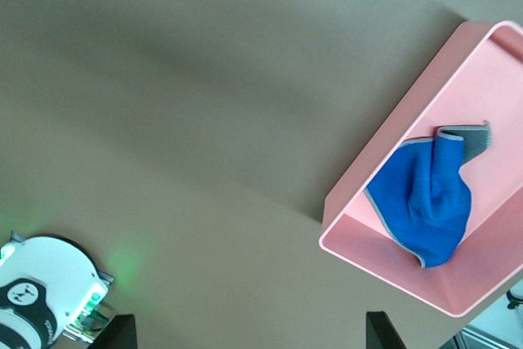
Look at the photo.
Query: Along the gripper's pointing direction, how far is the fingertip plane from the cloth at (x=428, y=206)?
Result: 14.2 in
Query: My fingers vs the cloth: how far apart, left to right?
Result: right 8.6 in
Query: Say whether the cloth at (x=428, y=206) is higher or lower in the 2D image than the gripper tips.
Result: higher
